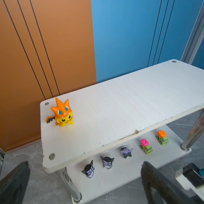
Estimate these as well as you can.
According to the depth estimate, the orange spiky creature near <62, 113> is 22.7cm from the camera.
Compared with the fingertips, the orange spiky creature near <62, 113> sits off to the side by 4.1cm left.
